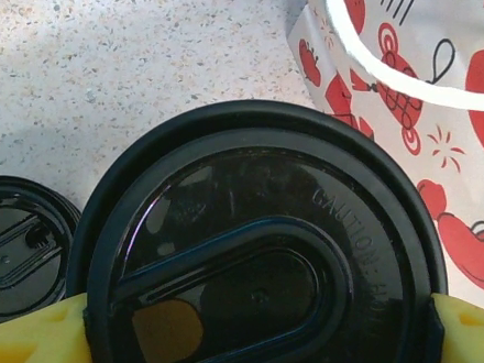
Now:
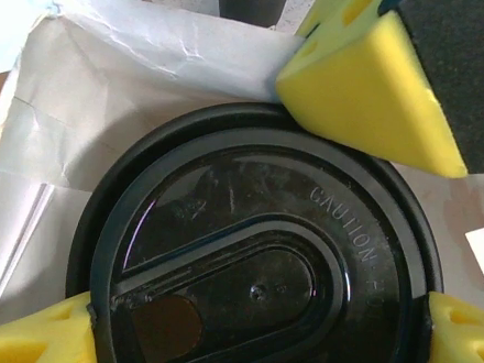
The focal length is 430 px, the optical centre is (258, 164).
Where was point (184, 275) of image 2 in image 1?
moved
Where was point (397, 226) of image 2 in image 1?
moved
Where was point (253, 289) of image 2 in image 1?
moved
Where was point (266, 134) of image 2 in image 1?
moved
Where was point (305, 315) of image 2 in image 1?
moved
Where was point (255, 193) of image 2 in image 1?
moved
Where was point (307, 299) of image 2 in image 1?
moved
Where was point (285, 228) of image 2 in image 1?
moved
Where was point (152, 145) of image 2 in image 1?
moved
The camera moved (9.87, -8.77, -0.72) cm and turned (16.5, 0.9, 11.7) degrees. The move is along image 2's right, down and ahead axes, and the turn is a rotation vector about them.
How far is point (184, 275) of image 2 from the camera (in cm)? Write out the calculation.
Match in image 1: it moved, so can't triangulate
Depth by eye ≈ 8.8 cm
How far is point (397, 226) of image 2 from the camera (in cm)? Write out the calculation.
Match in image 1: it moved, so can't triangulate
Depth by eye ≈ 9.3 cm
